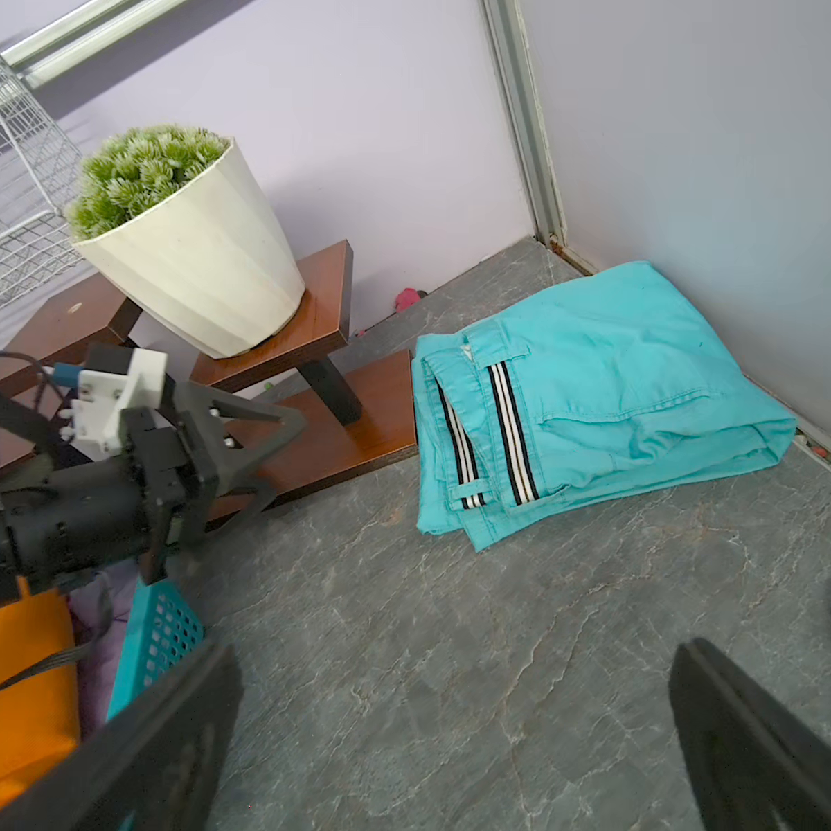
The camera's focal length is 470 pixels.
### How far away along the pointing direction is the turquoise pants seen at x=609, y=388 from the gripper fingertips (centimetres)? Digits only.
31.3

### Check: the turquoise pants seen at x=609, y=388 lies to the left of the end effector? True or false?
false

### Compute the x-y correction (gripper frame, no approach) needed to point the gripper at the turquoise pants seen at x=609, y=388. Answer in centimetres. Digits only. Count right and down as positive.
[14.2, 7.9]

